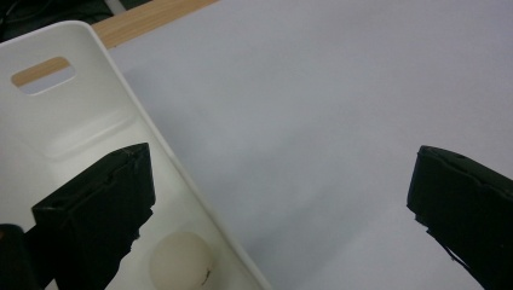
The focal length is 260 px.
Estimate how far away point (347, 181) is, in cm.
22.1
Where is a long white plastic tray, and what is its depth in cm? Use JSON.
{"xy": [70, 121], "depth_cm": 23.7}
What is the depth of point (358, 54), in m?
0.30
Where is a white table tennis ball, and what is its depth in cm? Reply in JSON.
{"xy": [182, 259], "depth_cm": 19.1}
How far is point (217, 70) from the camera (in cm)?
28.9
